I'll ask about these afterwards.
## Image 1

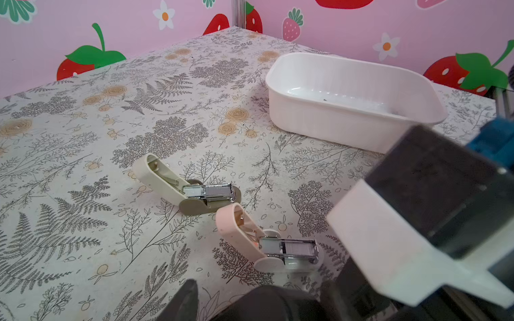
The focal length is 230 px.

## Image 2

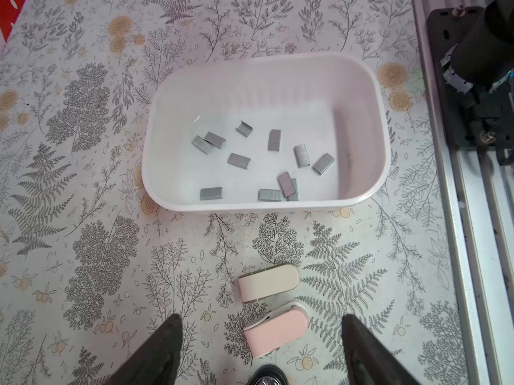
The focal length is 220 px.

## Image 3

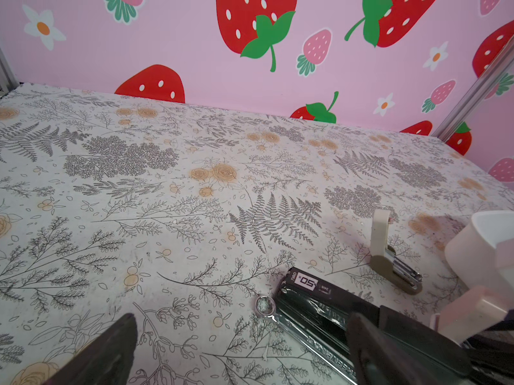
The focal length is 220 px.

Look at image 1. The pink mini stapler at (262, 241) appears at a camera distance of 20 centimeters.
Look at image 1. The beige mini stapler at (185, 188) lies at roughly 24 centimeters from the camera.
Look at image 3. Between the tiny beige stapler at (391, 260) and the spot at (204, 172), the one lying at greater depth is the spot at (204, 172).
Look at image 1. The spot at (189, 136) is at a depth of 34 centimeters.
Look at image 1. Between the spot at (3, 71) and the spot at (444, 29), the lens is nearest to the spot at (3, 71).
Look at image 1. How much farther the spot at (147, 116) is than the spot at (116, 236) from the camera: 14 centimeters.
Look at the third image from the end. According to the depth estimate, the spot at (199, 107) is 40 centimeters from the camera.
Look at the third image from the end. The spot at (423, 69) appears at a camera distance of 56 centimeters.
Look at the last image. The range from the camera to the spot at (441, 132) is 78 centimeters.
